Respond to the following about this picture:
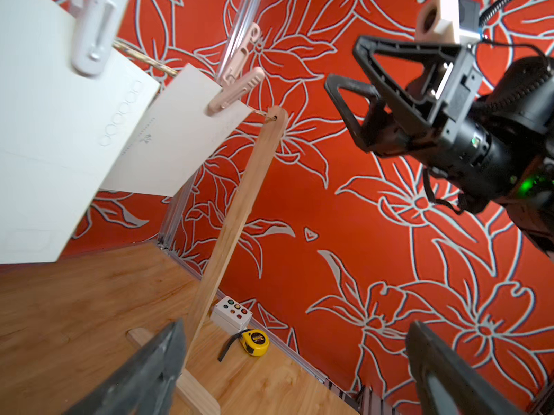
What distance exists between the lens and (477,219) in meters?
0.466

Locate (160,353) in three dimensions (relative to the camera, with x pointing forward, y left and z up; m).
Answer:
(0.084, 0.039, -0.047)

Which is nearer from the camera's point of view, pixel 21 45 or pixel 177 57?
pixel 21 45

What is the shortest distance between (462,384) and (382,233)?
0.533 metres

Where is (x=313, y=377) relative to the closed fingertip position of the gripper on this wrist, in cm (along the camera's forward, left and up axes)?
(45.3, -7.9, -32.4)

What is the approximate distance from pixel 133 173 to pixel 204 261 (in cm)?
59.6

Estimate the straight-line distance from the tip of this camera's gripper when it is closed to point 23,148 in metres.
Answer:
0.170

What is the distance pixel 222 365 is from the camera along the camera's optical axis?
49.1 cm

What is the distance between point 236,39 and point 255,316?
2.537 feet

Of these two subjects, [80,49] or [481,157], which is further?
[481,157]

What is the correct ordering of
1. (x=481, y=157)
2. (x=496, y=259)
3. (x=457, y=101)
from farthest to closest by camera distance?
1. (x=496, y=259)
2. (x=481, y=157)
3. (x=457, y=101)

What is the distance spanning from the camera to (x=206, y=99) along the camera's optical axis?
217 mm

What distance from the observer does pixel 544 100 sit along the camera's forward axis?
17.9 centimetres

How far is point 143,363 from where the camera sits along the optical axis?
0.252ft

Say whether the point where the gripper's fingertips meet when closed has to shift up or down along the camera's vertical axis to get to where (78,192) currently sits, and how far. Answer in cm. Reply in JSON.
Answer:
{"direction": "up", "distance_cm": 5.7}

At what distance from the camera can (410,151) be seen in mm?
212

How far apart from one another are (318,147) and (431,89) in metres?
0.453

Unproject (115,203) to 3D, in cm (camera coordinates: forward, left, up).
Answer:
(64.8, 41.7, 1.0)

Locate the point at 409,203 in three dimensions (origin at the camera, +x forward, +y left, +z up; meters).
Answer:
(0.523, -0.313, 0.008)

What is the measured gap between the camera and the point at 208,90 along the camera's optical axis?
21.1cm

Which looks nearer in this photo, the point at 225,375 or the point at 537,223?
the point at 537,223

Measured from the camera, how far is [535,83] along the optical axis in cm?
18.1

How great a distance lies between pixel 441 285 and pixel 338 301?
9.64 inches

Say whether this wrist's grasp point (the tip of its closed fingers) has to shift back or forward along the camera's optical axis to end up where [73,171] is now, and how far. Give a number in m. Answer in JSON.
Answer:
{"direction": "forward", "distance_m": 0.065}

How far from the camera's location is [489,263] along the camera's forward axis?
46.3 centimetres

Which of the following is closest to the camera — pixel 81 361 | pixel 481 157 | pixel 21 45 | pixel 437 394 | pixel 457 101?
pixel 437 394

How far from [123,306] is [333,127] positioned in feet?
2.005
